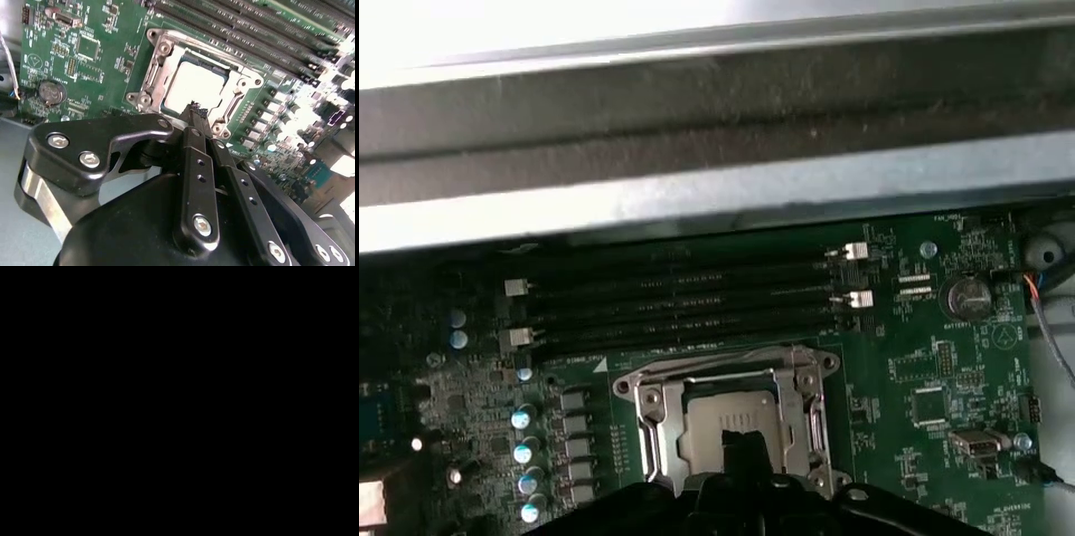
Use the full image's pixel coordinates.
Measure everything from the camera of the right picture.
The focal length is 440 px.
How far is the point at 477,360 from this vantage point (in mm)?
196

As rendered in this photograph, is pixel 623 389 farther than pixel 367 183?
Yes

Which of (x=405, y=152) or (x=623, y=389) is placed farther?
(x=623, y=389)

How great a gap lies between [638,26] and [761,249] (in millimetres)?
130

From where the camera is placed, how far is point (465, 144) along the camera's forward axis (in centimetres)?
5.0

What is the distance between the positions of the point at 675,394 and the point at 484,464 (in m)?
0.093

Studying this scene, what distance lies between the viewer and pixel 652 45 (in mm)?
223

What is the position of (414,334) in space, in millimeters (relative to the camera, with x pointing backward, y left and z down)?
(-196, 136, 27)

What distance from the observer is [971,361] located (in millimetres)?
206

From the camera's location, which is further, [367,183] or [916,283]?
[916,283]

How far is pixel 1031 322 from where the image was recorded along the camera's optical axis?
0.740ft

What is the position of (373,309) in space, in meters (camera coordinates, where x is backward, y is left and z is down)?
(-0.195, 0.153, 0.016)

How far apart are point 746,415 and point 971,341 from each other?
11.2 cm

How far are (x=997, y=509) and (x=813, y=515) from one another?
16.9 centimetres

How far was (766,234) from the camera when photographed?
0.651 feet

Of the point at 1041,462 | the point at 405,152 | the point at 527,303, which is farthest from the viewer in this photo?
the point at 1041,462

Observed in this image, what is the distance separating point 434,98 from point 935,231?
20.6cm

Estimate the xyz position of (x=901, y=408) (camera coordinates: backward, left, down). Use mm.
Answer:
(-204, -85, 63)

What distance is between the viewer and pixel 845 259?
19.2 centimetres

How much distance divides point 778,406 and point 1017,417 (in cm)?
11.6

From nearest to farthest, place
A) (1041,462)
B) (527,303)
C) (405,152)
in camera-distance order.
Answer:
1. (405,152)
2. (527,303)
3. (1041,462)

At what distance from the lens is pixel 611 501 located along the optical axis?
0.098 m

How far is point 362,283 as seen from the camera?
19.5cm
